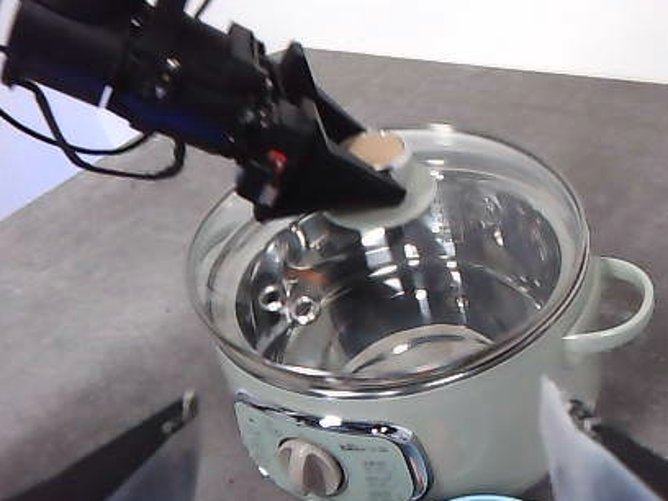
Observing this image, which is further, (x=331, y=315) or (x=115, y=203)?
(x=115, y=203)

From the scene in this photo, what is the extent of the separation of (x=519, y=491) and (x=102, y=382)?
1.180ft

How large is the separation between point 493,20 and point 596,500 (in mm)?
880

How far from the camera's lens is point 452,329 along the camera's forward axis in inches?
21.62

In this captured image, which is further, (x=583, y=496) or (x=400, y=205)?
(x=400, y=205)

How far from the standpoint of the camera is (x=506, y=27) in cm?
90.5

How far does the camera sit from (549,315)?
1.241 ft

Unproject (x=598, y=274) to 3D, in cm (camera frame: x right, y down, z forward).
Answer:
(15.2, 1.4, 41.8)

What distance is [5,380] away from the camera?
647mm

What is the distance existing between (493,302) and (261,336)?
0.174 m

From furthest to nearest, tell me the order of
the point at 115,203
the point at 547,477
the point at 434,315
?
the point at 115,203 > the point at 434,315 > the point at 547,477

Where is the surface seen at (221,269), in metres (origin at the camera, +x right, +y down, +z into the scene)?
(-0.074, 0.013, 0.492)

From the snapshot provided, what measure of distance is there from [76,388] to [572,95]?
1.978ft

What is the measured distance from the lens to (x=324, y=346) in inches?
20.54

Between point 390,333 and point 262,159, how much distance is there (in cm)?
21.9

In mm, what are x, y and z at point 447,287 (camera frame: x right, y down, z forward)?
(85, 27, 544)

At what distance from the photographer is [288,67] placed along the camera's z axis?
0.403m

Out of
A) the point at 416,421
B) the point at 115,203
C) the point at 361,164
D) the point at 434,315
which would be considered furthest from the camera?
the point at 115,203

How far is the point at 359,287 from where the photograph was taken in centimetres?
54.0

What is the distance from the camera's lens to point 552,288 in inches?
17.12

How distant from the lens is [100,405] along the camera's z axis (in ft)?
1.957

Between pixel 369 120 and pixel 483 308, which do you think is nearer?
pixel 483 308

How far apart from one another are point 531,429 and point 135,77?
0.888 feet
